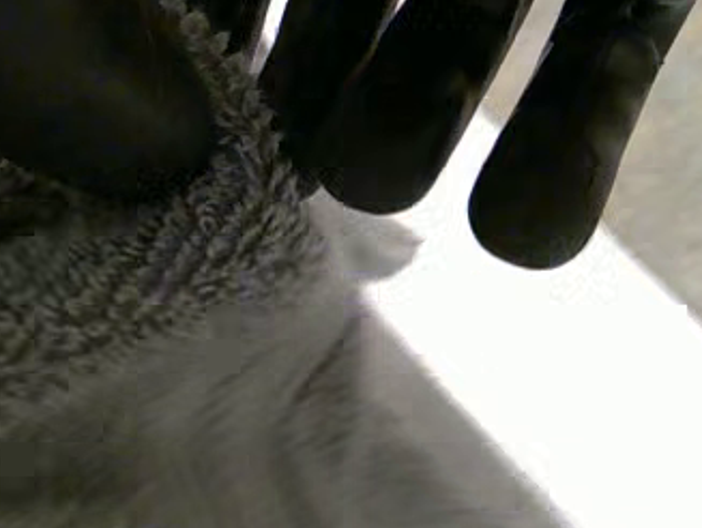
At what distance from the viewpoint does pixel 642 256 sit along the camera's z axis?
0.62 meters

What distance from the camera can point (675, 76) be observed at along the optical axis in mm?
629

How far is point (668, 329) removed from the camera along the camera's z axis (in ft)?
1.70

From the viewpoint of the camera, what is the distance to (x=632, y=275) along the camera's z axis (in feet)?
1.89
